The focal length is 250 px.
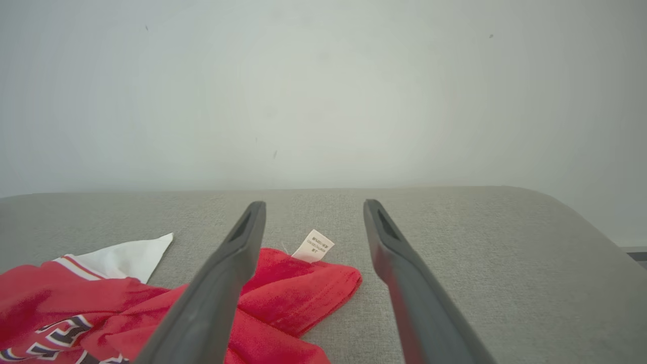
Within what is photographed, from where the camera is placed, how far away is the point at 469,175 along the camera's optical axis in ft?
1.69

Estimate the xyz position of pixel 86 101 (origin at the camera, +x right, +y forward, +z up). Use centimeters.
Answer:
(-49.2, 48.1, 20.5)

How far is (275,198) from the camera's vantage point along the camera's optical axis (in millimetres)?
383

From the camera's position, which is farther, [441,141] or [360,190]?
[441,141]

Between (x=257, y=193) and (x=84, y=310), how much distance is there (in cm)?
25.3

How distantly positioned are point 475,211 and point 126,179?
2.381ft

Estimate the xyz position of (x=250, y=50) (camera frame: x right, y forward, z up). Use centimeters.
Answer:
(-12.9, 42.0, 26.1)

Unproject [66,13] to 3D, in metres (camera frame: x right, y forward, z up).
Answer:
(-0.463, 0.400, 0.336)

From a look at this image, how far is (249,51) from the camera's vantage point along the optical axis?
421 millimetres

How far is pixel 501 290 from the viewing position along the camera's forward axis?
225mm

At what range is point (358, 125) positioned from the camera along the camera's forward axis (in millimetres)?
477

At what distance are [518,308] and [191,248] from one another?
34.0 cm

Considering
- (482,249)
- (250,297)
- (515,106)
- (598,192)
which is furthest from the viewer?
(598,192)

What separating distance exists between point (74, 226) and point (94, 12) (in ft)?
1.22

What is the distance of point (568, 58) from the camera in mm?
387

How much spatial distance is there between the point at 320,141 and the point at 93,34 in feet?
1.49

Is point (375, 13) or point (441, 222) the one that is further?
point (375, 13)

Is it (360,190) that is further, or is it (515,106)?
(515,106)

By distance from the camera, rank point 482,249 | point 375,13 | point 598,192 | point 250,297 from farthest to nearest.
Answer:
point 598,192 → point 375,13 → point 482,249 → point 250,297

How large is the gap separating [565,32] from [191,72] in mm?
635

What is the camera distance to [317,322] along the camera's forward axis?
20.4 centimetres

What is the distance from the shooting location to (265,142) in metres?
0.51

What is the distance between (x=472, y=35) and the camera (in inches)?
15.24
